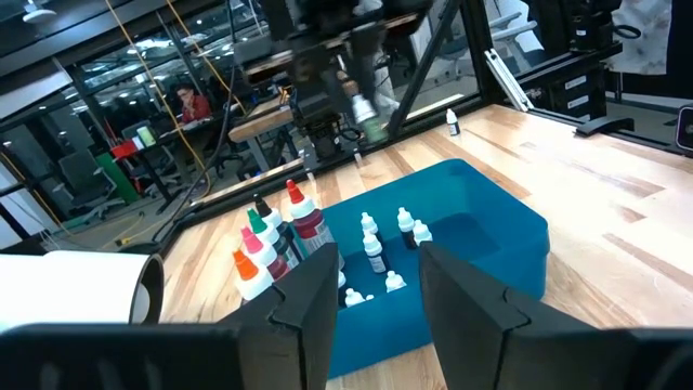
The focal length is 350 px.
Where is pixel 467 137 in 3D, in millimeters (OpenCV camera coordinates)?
(215, -112, 639)

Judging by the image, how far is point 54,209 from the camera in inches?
131.11

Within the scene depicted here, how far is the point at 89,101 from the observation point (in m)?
3.311

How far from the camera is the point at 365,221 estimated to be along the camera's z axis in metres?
0.407

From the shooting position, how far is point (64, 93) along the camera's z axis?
10.671 feet

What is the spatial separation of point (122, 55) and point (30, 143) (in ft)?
4.039

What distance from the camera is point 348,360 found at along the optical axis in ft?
0.918

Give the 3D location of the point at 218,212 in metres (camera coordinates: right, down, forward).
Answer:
(-0.283, 0.031, 0.755)

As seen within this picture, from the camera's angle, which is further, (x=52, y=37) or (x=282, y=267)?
(x=52, y=37)

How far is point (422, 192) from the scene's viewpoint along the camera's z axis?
1.389 feet

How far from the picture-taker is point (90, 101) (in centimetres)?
331.1

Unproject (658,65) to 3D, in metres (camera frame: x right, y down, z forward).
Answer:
(1.593, -0.683, 1.785)

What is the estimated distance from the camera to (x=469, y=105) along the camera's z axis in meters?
0.754

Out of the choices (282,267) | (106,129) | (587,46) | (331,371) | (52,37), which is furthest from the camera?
(106,129)

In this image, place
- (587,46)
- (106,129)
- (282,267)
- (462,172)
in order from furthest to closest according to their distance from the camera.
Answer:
(106,129) > (587,46) > (462,172) > (282,267)

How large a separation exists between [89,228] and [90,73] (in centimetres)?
152.8

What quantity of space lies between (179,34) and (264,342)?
3.872 m

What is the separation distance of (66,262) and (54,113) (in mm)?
4004

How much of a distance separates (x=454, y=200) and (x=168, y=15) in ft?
12.027

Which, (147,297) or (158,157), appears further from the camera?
(158,157)

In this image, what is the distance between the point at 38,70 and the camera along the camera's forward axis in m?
3.140

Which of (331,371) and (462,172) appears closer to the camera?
(331,371)

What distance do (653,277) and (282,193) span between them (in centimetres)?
61.1

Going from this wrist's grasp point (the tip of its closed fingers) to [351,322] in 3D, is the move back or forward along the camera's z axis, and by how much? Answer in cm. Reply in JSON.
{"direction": "forward", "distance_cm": 15.0}

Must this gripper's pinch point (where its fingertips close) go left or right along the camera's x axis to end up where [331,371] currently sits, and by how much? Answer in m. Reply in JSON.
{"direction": "left", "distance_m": 0.024}

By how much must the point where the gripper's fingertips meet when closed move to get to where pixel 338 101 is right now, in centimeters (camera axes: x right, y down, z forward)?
(-2.0, -11.0, 21.9)

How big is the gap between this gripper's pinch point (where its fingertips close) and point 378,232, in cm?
32.1
